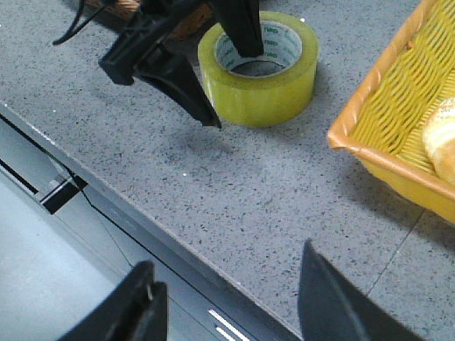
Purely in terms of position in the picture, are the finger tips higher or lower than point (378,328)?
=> Higher
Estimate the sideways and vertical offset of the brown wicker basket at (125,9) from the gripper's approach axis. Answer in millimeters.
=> 103 mm to the left, 71 mm up
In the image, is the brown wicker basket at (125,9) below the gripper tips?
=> Nope
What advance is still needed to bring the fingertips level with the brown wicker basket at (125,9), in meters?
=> ~0.373 m
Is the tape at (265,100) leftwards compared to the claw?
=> Nope
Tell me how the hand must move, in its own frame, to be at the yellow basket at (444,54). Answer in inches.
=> 8.0 in to the right, 1.2 in up, 12.7 in forward
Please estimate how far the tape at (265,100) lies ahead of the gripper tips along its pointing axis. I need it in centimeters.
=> ~28.0 cm
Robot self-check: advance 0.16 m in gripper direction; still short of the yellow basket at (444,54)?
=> Yep
